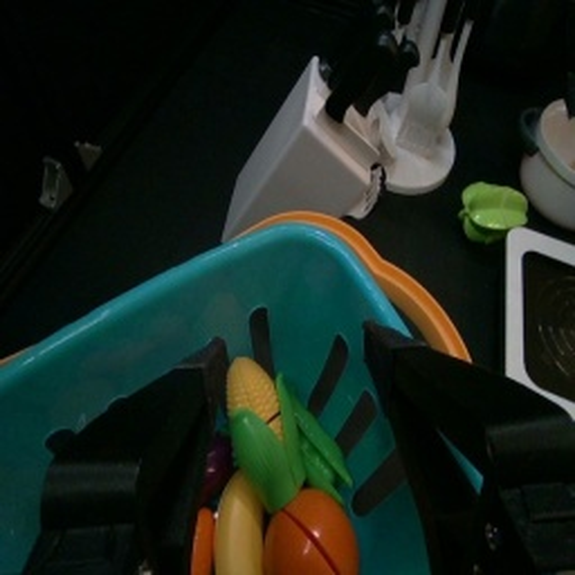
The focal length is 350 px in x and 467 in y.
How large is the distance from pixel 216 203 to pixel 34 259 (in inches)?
7.24

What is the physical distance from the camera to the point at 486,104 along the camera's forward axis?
1.576 ft

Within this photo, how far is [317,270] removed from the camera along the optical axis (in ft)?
0.70

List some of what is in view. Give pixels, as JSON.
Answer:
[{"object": "teal basket", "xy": [135, 382]}]

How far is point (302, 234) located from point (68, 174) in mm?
302

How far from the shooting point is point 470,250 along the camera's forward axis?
0.37m

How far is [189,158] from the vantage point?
41.8 cm

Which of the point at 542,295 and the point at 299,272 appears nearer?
the point at 299,272

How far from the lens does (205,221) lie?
37.8cm

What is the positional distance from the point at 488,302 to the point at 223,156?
31.5cm

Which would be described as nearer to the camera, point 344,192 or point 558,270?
point 344,192

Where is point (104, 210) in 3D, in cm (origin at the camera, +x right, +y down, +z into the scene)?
(-20.0, -6.5, 38.0)

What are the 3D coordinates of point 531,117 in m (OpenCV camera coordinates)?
(0.285, -0.152, 0.410)

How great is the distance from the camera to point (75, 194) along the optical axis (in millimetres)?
379

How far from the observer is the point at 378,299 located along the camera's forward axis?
0.19m

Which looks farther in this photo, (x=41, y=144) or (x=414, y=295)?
(x=41, y=144)

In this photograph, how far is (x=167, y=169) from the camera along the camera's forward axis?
0.41 meters

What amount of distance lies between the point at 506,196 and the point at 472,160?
0.08 metres
